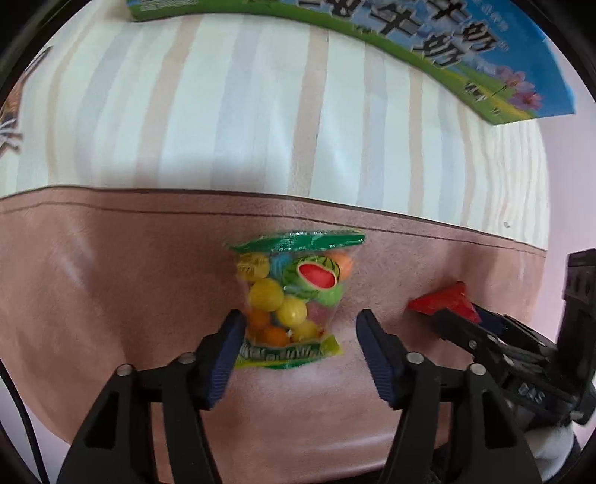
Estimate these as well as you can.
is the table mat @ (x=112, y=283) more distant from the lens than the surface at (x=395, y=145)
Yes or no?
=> no
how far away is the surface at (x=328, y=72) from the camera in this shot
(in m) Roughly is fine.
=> 0.11 m
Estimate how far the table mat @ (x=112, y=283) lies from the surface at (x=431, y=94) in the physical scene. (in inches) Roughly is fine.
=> 10 in
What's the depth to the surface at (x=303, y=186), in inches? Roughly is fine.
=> 5 in
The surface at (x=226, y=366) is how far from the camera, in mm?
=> 82 mm
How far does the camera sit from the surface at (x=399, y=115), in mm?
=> 125 mm
